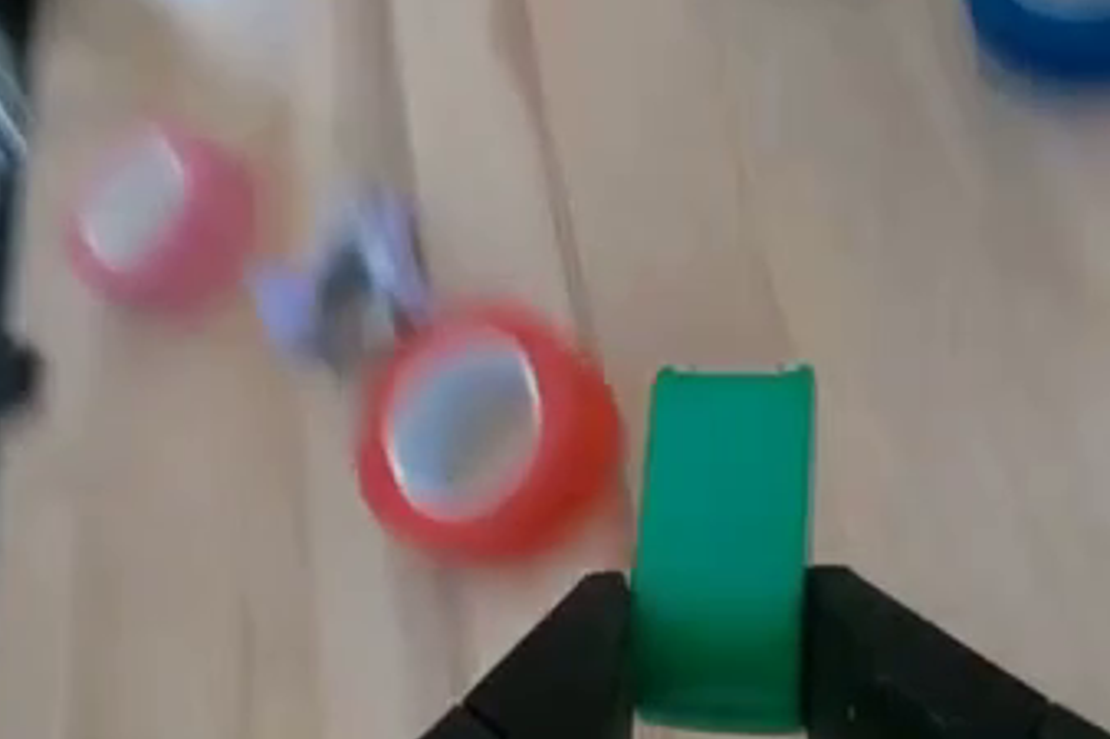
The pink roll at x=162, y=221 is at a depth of 33.3 cm.
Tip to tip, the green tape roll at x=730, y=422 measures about 3.6 cm.
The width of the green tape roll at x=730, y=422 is 1.7 cm.
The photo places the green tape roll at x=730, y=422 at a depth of 11.2 cm.
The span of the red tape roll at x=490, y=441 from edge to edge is 5.9 cm.
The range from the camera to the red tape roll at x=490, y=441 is 25.5 cm.
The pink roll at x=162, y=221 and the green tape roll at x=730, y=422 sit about 27.6 cm from each other.
